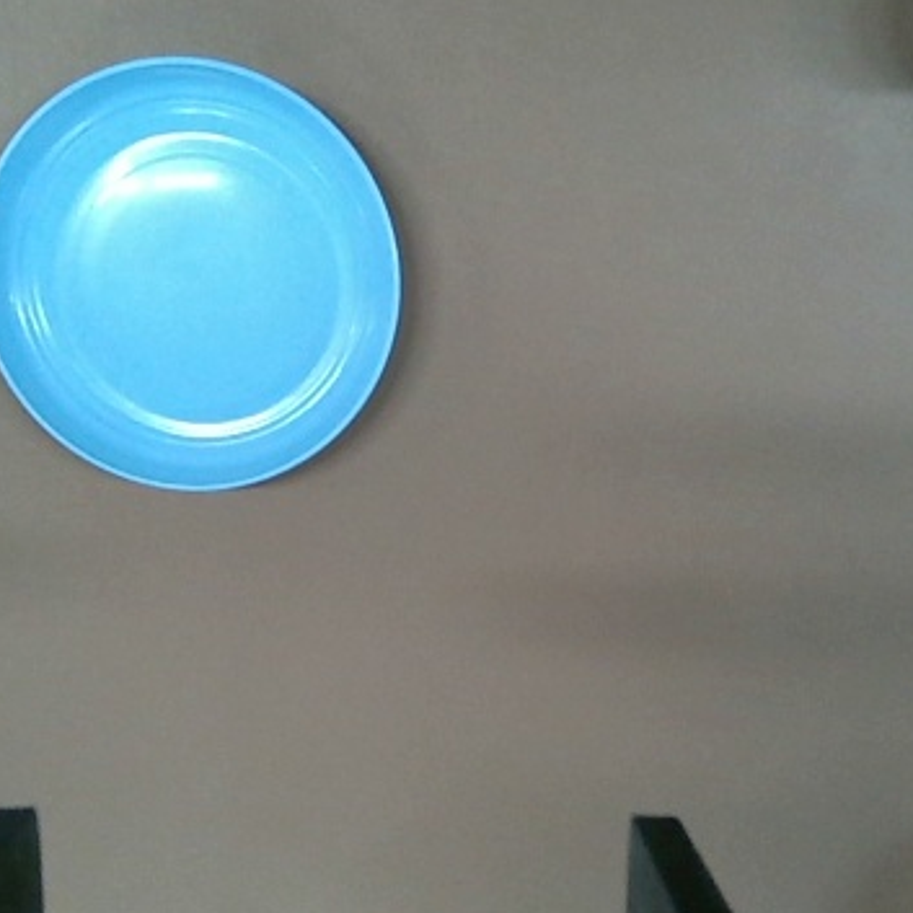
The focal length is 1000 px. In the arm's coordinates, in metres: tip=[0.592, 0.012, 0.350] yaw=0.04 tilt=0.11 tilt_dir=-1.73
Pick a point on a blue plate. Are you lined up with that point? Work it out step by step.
Blue plate: pixel (187, 244)
Going straight down, the gripper lands at: (395, 441)
Gap right in the picture ≈ -0.098 m
Gap up in the picture ≈ 0.098 m
Picture right, in the arm's axes = (cos(yaw), sin(yaw)) = (cos(0.04), sin(0.04)) = (0.999, 0.040)
Picture up, in the arm's axes = (-sin(yaw), cos(yaw)) = (-0.040, 0.999)
Move = gap right * picture right + gap up * picture up = -0.098 * (0.999, 0.040) + 0.098 * (-0.040, 0.999) = (-0.102, 0.094) m
New position = tip + move = (0.592, 0.012) + (-0.102, 0.094) = (0.490, 0.106) m
Length of the move = sqrt((-0.102)^2 + 0.094^2) = 0.139 m
Lined up (within 0.02 m)? 0.139 >= 0.02, so no
